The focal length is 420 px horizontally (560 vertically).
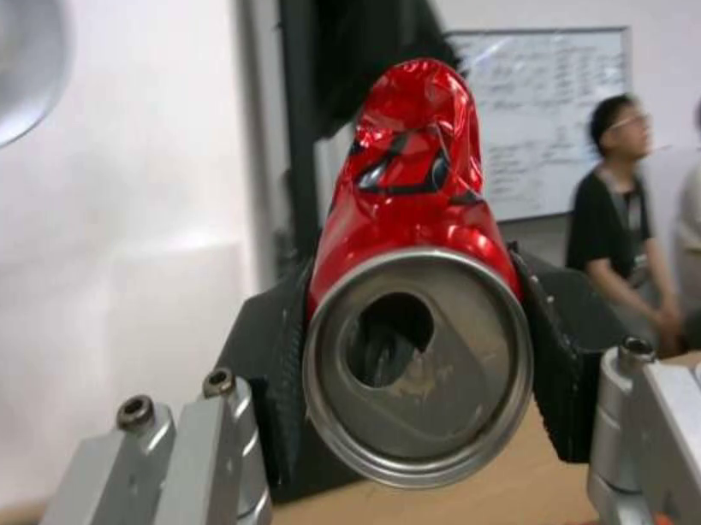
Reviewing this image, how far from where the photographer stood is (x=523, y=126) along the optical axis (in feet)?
8.178

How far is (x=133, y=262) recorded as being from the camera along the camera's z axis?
0.555 metres

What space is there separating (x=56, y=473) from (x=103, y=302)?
18.1 centimetres

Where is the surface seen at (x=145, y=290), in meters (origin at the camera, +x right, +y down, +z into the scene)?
(-0.265, 0.027, 0.554)

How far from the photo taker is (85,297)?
551 millimetres

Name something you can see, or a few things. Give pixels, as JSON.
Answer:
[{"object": "can", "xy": [416, 313]}]

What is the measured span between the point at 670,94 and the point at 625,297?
1493 mm

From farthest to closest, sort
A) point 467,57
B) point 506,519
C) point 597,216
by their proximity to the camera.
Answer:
point 467,57 > point 597,216 > point 506,519

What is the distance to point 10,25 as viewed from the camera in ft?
0.942

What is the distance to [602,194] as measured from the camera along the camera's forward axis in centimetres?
177.0

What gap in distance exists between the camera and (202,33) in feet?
1.783

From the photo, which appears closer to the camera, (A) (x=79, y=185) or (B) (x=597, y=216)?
(A) (x=79, y=185)

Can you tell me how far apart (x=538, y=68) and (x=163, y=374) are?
8.466 feet

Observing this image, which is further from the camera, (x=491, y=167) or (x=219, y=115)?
(x=491, y=167)

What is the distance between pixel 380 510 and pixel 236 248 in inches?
12.08

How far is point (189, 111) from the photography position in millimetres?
551

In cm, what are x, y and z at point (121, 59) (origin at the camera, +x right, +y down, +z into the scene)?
(-28.8, -19.2, 53.2)

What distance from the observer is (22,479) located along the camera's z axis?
0.558m
